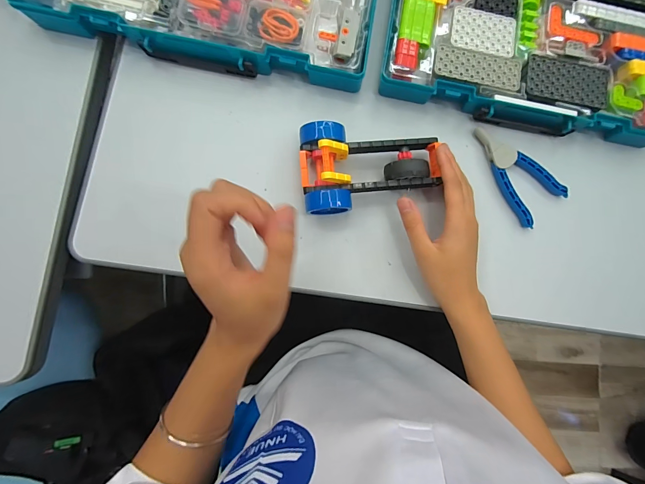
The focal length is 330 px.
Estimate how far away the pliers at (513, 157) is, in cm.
40.1
